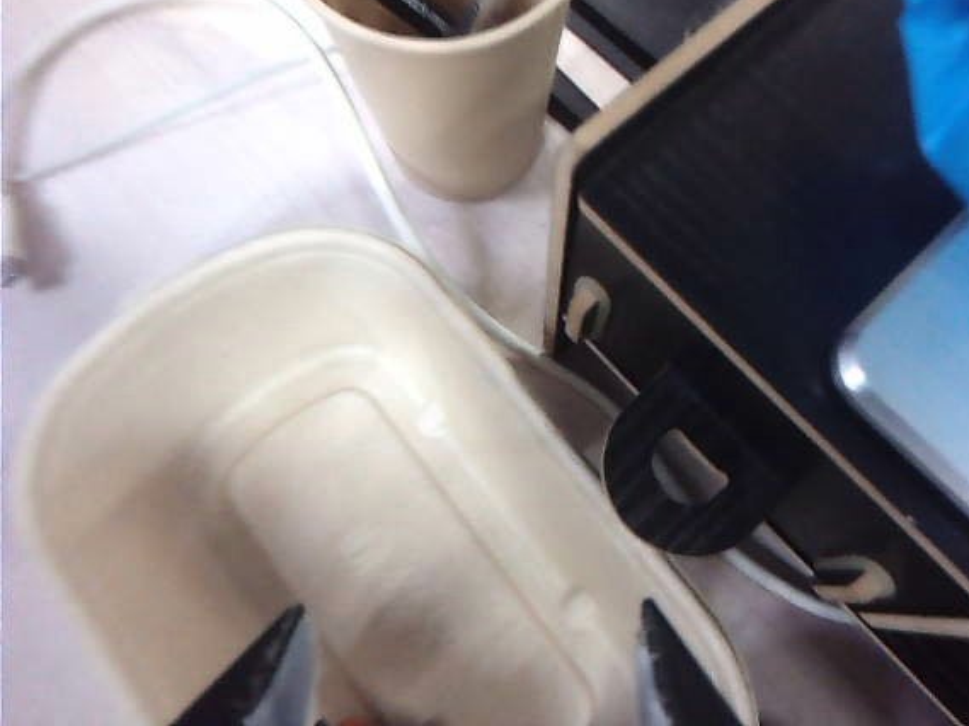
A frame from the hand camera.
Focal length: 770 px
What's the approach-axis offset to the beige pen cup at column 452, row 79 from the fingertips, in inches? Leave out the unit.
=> 5.2
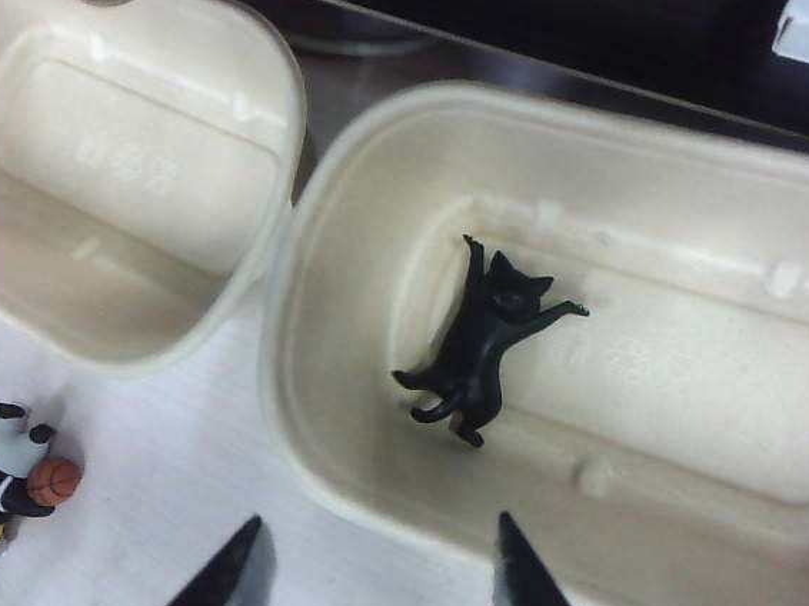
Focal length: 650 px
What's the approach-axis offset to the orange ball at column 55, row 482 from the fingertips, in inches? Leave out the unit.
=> 3.6
